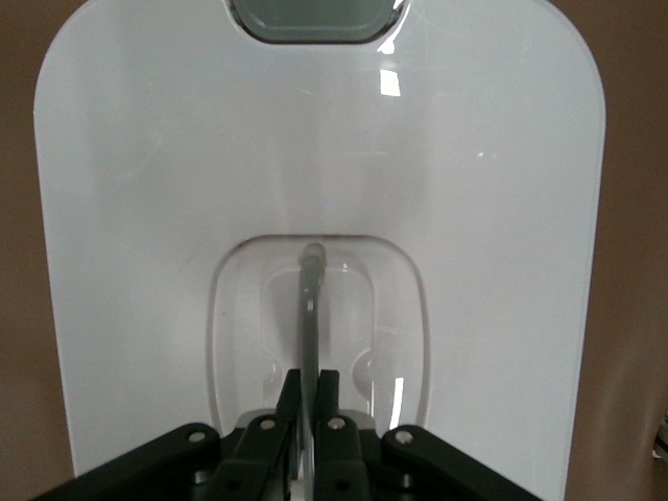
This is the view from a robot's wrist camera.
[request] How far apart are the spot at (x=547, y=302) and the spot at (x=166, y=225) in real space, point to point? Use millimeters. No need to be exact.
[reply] 168 mm.
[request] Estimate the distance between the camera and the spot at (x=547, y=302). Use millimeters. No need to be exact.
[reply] 175 mm.
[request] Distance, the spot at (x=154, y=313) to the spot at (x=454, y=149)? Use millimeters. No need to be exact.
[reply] 146 mm.
